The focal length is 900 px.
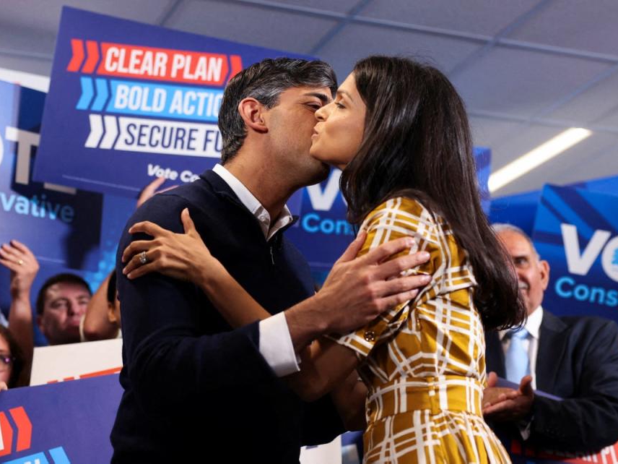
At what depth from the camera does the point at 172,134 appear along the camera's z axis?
10.8 ft

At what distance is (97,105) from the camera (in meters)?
3.23

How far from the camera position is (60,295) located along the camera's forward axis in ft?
11.2

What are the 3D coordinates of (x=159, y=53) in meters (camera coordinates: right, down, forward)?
(-0.55, -0.66, 3.33)

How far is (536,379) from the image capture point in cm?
317

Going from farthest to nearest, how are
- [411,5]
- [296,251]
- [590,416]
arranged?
[411,5], [590,416], [296,251]

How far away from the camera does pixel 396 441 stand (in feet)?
4.85

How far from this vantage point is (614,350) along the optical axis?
3.12 meters

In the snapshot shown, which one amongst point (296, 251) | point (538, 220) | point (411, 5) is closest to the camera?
point (296, 251)

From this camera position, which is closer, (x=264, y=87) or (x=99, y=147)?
(x=264, y=87)

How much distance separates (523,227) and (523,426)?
1785mm

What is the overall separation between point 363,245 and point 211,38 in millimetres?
2023

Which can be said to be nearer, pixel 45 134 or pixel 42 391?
pixel 42 391

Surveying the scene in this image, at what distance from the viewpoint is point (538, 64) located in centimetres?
619

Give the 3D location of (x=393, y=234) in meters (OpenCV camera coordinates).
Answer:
(0.14, 0.00, 1.52)

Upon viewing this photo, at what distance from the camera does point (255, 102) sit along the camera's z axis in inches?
88.3

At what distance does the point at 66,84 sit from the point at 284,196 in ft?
4.58

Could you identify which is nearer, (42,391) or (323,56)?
(42,391)

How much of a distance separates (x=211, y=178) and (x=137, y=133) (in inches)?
52.9

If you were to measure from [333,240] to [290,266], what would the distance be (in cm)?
156

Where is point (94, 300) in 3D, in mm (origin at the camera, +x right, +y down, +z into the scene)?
(-813, 258, 3434)

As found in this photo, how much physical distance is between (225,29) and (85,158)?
111 inches

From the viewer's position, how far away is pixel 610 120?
7173 mm
